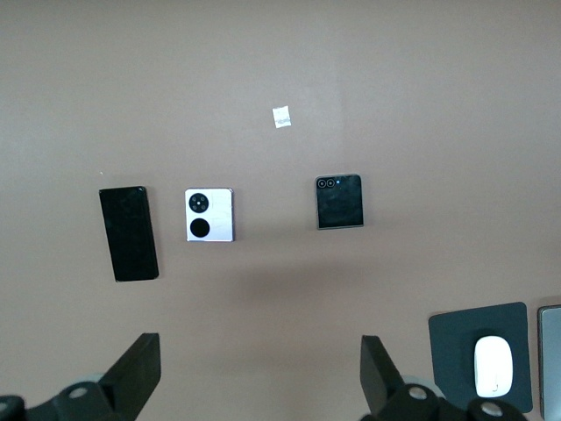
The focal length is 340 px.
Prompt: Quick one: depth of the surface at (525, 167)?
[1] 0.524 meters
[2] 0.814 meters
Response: 1

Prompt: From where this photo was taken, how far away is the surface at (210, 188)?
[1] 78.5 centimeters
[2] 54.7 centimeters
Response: 2

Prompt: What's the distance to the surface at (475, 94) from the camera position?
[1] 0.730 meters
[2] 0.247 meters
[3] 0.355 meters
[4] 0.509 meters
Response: 4

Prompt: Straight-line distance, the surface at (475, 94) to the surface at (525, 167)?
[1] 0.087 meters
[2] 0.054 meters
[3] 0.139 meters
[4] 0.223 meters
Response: 3

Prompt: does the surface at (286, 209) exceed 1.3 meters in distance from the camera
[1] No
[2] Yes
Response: 1

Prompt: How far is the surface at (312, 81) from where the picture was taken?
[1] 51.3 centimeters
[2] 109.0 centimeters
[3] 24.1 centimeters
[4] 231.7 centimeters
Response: 1

